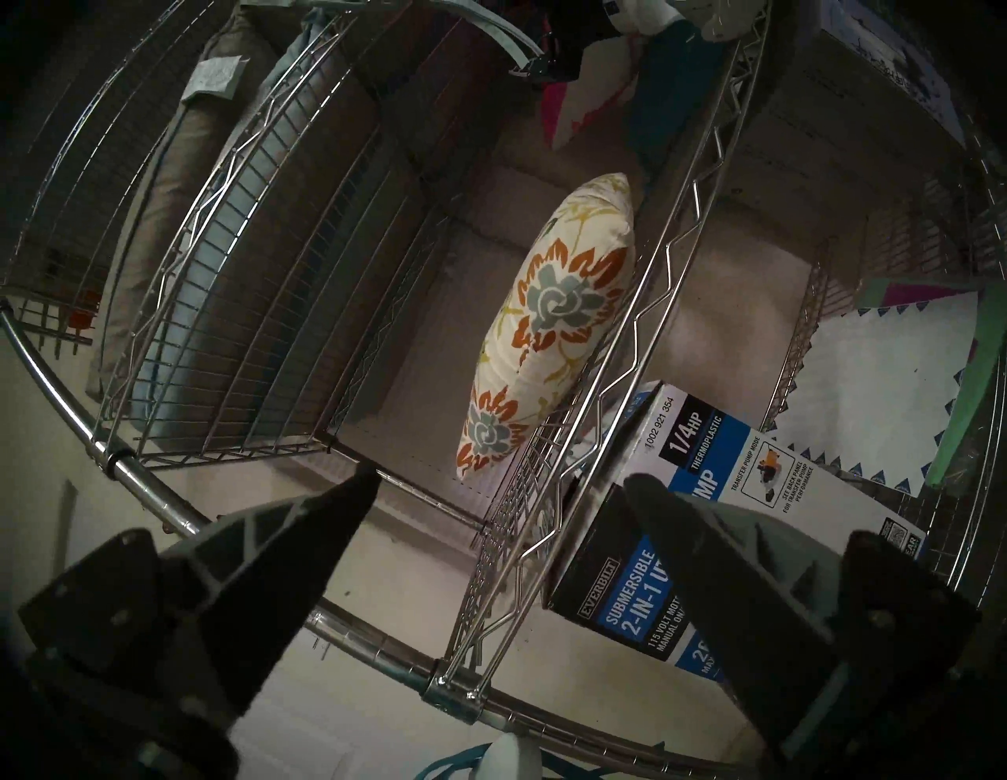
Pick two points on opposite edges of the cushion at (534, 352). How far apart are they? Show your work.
True size: about 40.6 cm
Edges: (473, 471), (626, 178)
Size in pixels = sqrt((626 - 473)^2 + (471 - 178)^2) = 331 px
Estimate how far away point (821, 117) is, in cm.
44.7
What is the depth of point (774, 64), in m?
0.417
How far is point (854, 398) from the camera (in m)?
0.415
